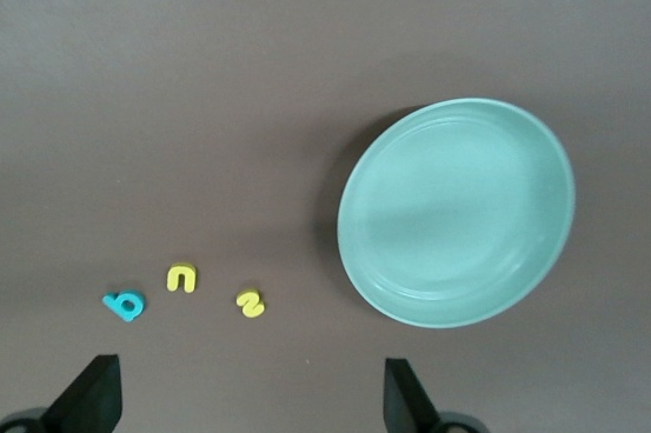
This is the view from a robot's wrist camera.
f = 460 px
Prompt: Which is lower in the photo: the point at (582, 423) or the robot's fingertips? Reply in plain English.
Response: In the photo, the point at (582, 423) appears lower than the robot's fingertips.

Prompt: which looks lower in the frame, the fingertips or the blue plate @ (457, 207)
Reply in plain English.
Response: In the frame, the fingertips appear lower than the blue plate @ (457, 207).

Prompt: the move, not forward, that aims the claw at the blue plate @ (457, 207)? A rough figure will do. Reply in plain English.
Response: To center the blue plate @ (457, 207) on the tool axis, the gripper moves 16 cm to the right and 3 cm up.

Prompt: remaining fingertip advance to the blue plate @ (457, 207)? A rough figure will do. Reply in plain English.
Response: The approach-axis offset between the TCP and the blue plate @ (457, 207) is 23 cm.

